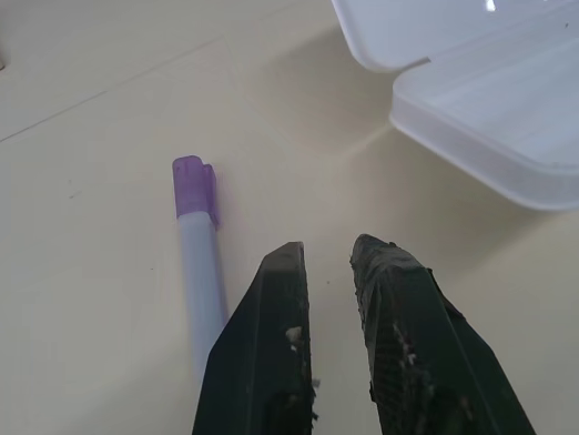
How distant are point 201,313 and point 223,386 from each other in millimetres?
122

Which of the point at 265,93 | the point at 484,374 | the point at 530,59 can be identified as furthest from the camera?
the point at 265,93

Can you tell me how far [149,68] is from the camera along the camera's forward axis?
310 millimetres

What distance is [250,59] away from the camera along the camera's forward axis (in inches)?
11.99

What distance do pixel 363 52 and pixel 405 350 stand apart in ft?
0.478

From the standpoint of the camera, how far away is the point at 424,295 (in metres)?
0.071

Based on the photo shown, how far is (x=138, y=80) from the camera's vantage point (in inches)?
11.97

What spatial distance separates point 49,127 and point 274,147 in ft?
0.504

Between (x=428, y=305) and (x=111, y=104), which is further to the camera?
(x=111, y=104)

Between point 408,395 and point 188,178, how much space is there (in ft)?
0.554

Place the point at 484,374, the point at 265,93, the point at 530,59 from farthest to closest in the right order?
1. the point at 265,93
2. the point at 530,59
3. the point at 484,374

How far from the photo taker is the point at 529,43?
8.47 inches

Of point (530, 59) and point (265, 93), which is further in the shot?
point (265, 93)

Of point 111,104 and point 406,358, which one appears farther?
point 111,104

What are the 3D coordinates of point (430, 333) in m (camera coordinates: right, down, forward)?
(0.021, 0.017, 0.065)

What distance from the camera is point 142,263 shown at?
0.223m

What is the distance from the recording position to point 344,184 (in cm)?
23.5

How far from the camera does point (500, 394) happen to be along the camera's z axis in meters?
0.059

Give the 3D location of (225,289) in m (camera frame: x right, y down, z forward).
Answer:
(-0.030, 0.034, 0.210)

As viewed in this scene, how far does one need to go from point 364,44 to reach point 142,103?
0.557 feet

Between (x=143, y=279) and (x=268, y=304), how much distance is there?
16.2cm

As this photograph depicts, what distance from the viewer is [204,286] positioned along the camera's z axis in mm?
186

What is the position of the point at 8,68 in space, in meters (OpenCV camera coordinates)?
(-0.208, -0.111, 0.324)
